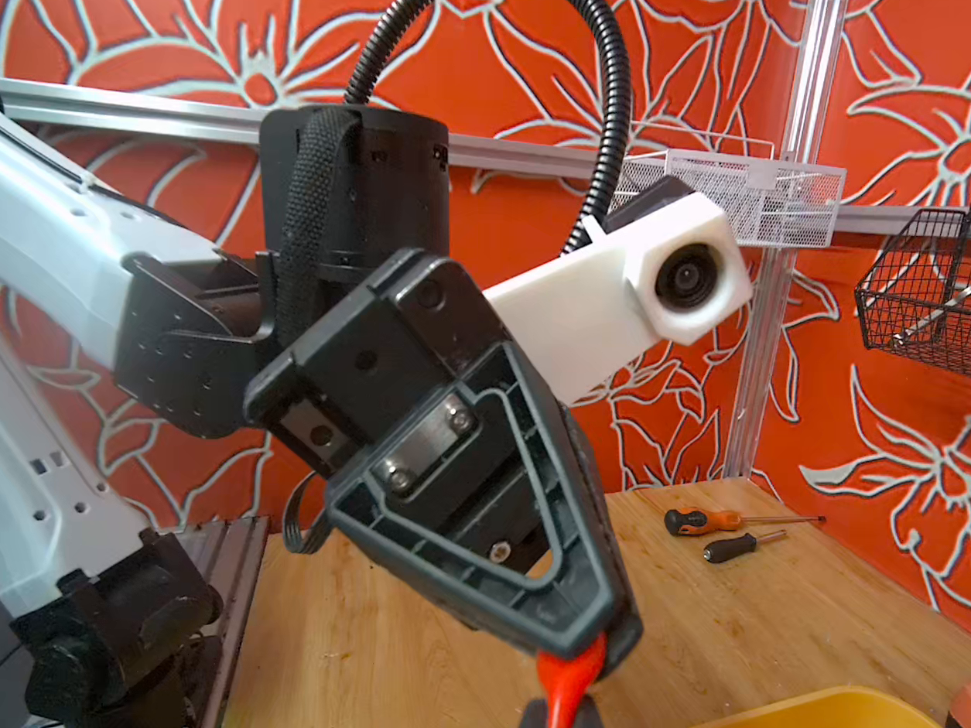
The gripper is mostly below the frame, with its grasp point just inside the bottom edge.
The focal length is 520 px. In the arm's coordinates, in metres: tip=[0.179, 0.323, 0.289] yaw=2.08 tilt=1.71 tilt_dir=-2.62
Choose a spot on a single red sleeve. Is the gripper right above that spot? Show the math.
Single red sleeve: pixel (564, 694)
Spot straight below the gripper: (564, 725)
Gap right in the image ≈ 0.000 m
Gap up in the image ≈ -0.001 m
Image right, in the arm's axes = (cos(yaw), sin(yaw)) = (cos(2.08), sin(2.08)) = (-0.487, 0.873)
Image up, in the arm's axes = (-sin(yaw), cos(yaw)) = (-0.873, -0.487)
Move = gap right × image right + gap up × image up = 0.000 × (-0.487, 0.873) + (-0.001) × (-0.873, -0.487) = (0.001, 0.000) m
New position = tip + move = (0.179, 0.323) + (0.001, 0.000) = (0.180, 0.323) m
Distance to move = √(0.001² + 0.000²) = 0.001 m
Lined up (within 0.02 m)? 0.001 < 0.02, so yes
